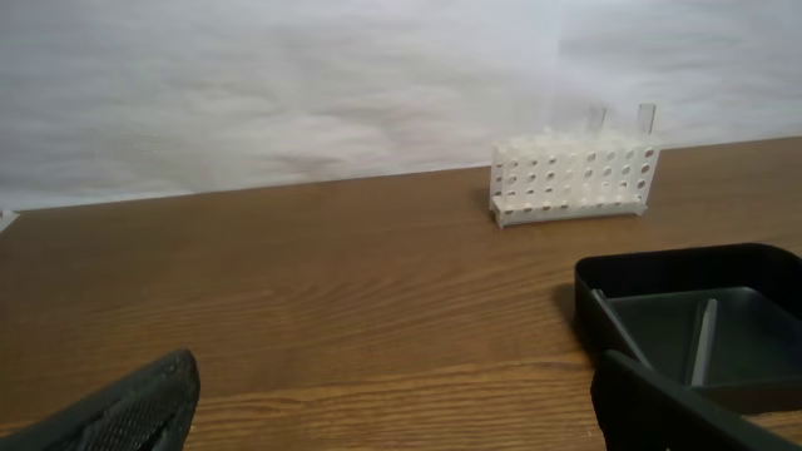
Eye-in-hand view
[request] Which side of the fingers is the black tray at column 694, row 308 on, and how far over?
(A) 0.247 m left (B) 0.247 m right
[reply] B
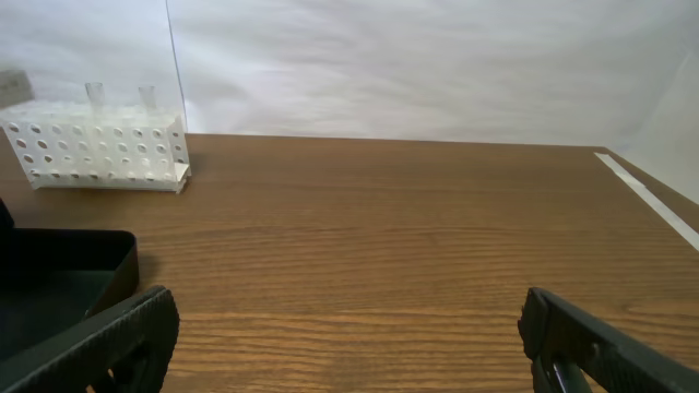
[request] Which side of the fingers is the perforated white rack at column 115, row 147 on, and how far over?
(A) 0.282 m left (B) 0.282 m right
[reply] A
